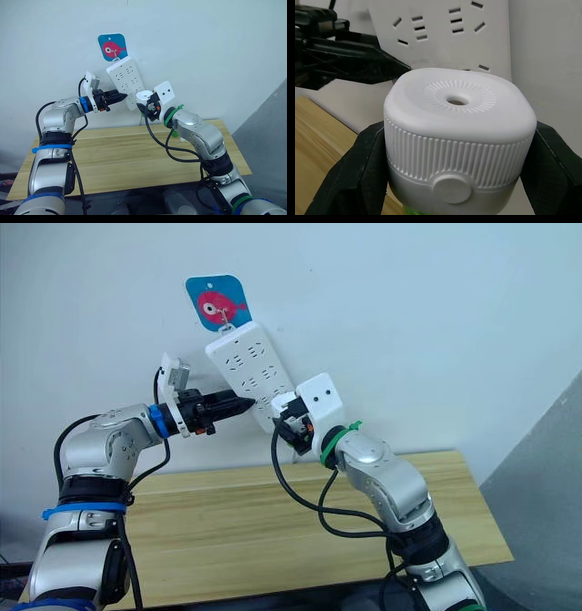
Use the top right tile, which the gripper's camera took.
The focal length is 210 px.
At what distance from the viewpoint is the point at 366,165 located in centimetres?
6.3

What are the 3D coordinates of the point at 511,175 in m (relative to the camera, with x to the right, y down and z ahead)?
(0.025, 0.024, 0.072)

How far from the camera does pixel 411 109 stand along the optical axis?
67 millimetres

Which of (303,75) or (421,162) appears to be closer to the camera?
(421,162)

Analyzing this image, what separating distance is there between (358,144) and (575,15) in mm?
162

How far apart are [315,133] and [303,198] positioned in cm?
16.6

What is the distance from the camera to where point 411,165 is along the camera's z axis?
0.069m

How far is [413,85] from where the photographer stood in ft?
0.285

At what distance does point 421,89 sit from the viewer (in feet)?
0.281

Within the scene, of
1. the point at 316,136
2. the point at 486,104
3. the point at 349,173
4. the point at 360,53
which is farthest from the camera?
the point at 316,136

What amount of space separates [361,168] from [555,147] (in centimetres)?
6.4

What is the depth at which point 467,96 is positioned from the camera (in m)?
0.087

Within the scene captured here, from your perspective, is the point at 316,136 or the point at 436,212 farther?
the point at 316,136

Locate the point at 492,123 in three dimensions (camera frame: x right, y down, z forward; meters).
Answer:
(0.018, 0.005, 0.067)

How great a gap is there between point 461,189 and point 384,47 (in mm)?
111

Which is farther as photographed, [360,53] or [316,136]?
[316,136]

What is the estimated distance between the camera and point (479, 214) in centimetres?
7.7

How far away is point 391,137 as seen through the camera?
0.070 meters

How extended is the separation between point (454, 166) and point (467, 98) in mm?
31

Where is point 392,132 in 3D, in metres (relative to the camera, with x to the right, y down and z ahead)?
(-0.015, 0.009, 0.068)

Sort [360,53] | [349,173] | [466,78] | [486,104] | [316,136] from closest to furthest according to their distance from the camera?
[349,173], [486,104], [466,78], [360,53], [316,136]

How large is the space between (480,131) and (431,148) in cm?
1.6

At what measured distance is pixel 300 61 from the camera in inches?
5.30
